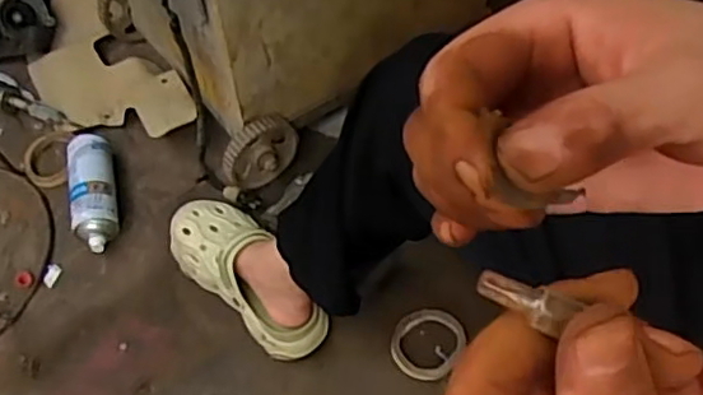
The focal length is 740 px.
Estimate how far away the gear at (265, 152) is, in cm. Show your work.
Edges: (223, 152), (296, 152)
Real size ≈ 10.6 cm
Size in the image = 296 − 223 = 73 px
Depth = focal length × real size ÷ size in the image = 740 × 10.6 ÷ 73 = 107.5 cm
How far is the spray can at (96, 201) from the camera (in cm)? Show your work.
Edges: (87, 133), (97, 254)
Real size ≈ 17.9 cm
Size in the image = √((97 − 87)² + (254 − 133)²) = 121 px
Depth = focal length × real size ÷ size in the image = 740 × 17.9 ÷ 121 = 109.5 cm
